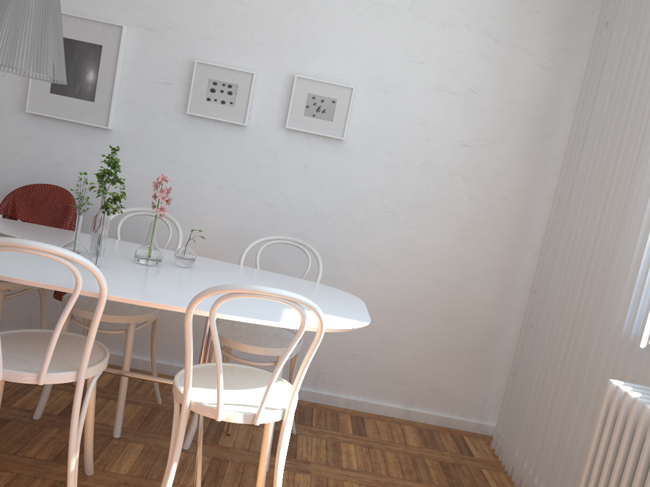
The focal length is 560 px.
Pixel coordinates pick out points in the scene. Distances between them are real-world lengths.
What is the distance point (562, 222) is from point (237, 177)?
5.39 ft

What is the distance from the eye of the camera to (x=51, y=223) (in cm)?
274

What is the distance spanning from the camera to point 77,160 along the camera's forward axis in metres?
2.96

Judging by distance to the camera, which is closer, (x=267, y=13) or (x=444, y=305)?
(x=267, y=13)

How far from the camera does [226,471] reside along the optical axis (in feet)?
7.44

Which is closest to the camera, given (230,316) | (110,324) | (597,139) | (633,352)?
(230,316)

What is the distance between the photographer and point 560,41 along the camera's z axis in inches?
115

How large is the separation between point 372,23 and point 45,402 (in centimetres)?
236

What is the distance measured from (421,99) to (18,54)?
6.16 feet

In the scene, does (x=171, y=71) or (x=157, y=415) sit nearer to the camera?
(x=157, y=415)

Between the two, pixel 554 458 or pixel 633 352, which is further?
pixel 554 458

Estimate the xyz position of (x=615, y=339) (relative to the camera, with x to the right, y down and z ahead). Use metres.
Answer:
(1.06, 0.32, 2.06)

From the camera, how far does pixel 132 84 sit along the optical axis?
2.91 meters

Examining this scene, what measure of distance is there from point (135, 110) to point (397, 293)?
169 centimetres

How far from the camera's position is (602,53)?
260 centimetres

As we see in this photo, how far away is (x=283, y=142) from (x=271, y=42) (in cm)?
51

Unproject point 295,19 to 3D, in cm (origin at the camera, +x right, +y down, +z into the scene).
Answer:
(-15, -120, 288)

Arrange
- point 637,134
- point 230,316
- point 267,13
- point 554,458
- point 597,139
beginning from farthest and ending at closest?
1. point 267,13
2. point 597,139
3. point 554,458
4. point 637,134
5. point 230,316

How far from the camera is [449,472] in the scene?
264 cm

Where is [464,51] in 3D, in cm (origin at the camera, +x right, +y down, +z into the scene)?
(72, -105, 291)

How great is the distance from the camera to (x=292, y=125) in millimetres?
2908

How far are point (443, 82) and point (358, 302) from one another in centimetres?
137

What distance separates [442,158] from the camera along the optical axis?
9.78 feet
